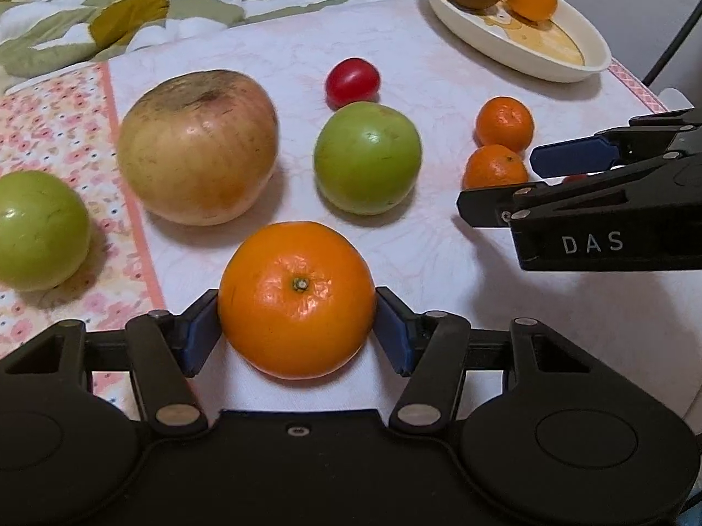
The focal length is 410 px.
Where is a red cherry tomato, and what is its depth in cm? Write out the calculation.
Location: (352, 82)
Edge pixels: (324, 89), (380, 75)
Apparent size = sqrt((380 - 324)^2 + (89 - 75)^2) = 58 px
Physical size ≈ 3.5 cm
Depth = focal length * physical size / apparent size = 410 * 3.5 / 58 = 24.7 cm
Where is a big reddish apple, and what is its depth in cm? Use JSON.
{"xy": [199, 147], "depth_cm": 14.8}
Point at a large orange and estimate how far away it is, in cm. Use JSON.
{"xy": [297, 298], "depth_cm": 12.6}
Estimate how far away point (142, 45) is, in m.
0.504
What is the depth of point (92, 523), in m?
0.035
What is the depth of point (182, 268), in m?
0.179
